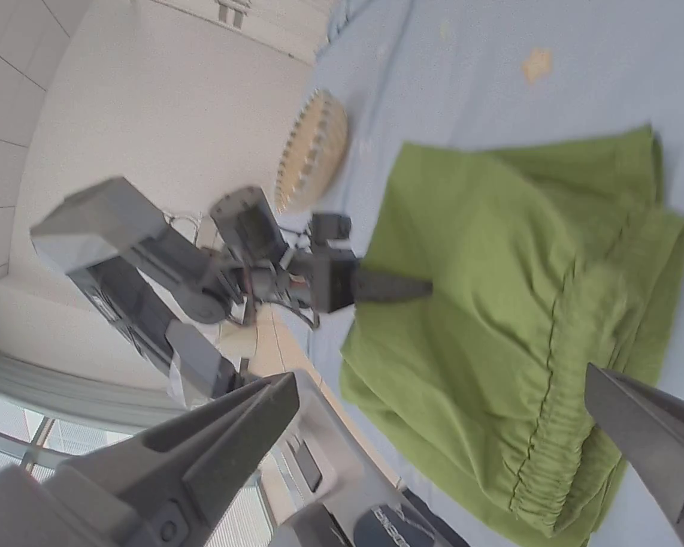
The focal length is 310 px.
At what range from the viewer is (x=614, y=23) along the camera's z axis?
12.7cm

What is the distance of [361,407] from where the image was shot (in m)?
0.30

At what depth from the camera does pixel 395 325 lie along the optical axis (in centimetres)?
26.2

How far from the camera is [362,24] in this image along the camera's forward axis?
71.9 centimetres

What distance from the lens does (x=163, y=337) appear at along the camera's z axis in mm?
440

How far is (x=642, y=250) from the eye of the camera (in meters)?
0.10

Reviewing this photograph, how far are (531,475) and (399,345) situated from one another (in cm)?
13.3

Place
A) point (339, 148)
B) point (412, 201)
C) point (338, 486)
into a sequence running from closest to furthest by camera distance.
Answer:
point (412, 201) → point (338, 486) → point (339, 148)

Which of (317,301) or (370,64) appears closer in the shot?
(317,301)

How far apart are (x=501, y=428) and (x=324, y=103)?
56.5 centimetres

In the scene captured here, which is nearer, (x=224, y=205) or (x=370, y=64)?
(x=224, y=205)

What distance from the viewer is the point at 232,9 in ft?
5.63

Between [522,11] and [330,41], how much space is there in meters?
1.08

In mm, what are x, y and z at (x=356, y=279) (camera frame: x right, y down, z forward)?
(13, 6, 282)

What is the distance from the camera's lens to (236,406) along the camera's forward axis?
0.08 metres

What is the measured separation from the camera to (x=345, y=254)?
11.25 inches

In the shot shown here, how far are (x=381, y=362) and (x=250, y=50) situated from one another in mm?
3207

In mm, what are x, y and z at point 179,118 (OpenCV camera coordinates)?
(-1697, -1434, 2823)

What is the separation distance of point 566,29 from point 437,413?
13.26 inches

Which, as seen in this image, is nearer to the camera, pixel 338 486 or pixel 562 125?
pixel 562 125

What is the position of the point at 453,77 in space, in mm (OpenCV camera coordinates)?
(123, -234, 309)

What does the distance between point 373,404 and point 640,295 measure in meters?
0.24

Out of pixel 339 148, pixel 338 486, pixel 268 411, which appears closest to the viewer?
pixel 268 411
